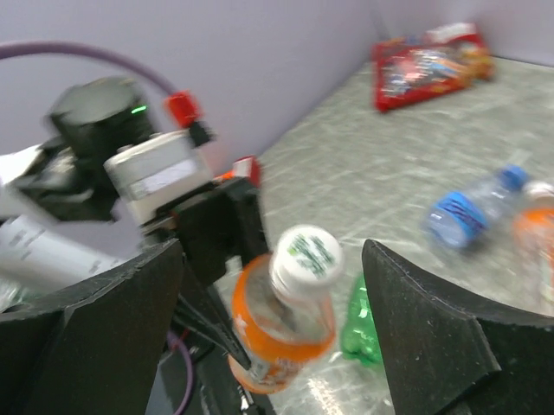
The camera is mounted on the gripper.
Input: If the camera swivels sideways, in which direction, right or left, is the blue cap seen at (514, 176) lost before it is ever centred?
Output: left
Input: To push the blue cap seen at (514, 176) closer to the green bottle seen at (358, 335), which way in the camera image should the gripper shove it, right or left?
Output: left
